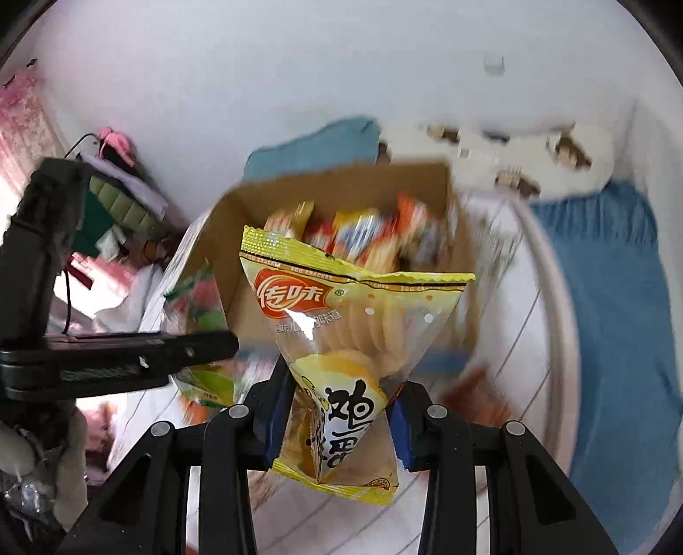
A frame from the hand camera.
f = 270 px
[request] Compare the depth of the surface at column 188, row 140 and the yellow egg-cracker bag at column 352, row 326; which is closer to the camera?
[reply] The yellow egg-cracker bag at column 352, row 326
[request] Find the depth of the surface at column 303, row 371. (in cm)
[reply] 8.3 centimetres
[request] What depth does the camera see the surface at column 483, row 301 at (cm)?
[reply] 29.6 centimetres
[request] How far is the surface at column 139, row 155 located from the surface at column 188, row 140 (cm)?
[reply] 53.5 centimetres
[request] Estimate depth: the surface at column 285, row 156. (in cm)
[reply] 117.0 centimetres
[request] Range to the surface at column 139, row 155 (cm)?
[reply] 133.7 centimetres
